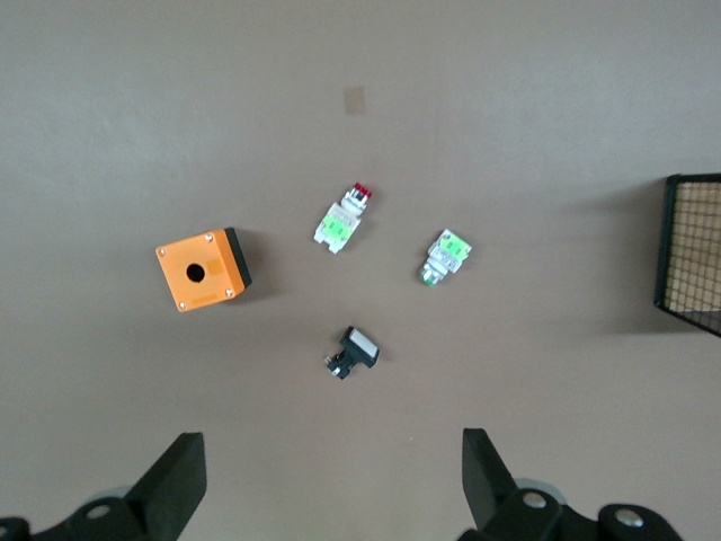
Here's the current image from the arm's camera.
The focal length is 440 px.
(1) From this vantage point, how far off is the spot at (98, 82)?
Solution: 20.0 inches
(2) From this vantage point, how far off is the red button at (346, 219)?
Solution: 19.7 inches
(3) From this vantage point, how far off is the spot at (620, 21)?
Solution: 18.3 inches
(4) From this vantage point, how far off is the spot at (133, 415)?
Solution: 23.8 inches
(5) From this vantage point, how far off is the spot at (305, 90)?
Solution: 19.6 inches
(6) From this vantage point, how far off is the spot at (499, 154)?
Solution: 19.8 inches
